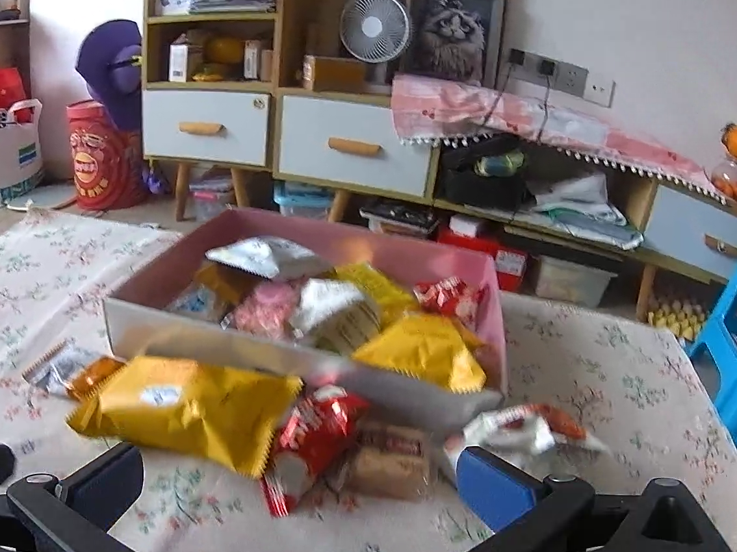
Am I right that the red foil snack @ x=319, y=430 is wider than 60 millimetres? Nope
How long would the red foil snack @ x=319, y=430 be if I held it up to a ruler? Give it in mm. Approx. 73 millimetres
